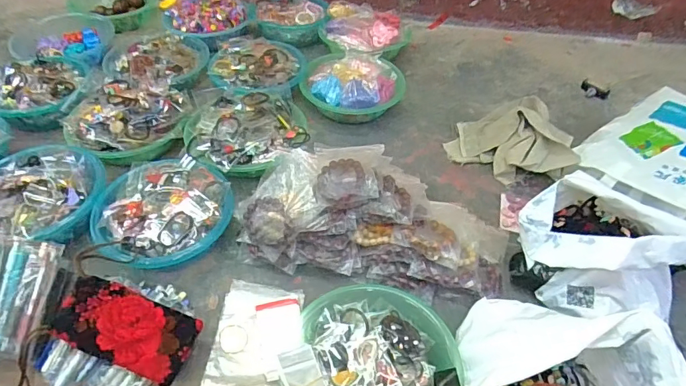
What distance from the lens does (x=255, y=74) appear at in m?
1.020

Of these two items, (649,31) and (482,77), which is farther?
(649,31)

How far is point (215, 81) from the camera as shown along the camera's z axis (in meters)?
1.039

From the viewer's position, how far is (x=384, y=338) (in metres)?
0.635

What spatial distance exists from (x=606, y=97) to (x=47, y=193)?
4.237 ft

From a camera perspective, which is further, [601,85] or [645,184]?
[601,85]

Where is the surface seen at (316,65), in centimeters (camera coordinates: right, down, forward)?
(-6.2, -30.1, 107.7)

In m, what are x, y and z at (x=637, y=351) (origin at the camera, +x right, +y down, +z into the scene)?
(0.343, 0.184, 0.530)

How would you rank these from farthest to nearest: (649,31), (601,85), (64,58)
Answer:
(649,31), (601,85), (64,58)

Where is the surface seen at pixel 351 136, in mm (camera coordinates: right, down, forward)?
(19, -127, 1029)

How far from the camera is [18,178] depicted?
0.781 metres

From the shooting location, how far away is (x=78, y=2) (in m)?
1.311

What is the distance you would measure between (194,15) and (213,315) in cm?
84.2

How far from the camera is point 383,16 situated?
120.2cm

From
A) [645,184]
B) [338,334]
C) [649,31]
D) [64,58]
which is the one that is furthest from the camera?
[649,31]

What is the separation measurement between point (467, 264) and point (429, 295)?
7.9 centimetres

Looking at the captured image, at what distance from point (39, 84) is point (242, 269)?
63.3 centimetres

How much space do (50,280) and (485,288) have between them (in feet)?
2.179

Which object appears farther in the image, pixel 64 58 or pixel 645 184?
pixel 64 58

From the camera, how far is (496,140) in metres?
0.981

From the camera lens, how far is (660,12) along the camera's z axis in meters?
1.366

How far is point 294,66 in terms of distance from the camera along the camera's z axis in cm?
107.4

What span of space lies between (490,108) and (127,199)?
2.769 ft
